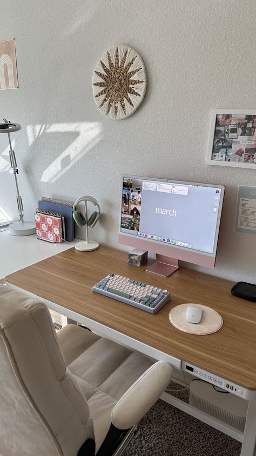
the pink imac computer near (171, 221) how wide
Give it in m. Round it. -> about 0.5 m
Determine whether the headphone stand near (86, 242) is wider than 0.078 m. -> yes
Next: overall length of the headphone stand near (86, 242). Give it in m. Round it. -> about 0.3 m
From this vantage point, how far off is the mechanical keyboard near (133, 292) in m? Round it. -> about 1.9 m
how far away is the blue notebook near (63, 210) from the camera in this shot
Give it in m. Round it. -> about 2.6 m
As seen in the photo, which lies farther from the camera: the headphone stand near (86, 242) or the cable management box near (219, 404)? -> the headphone stand
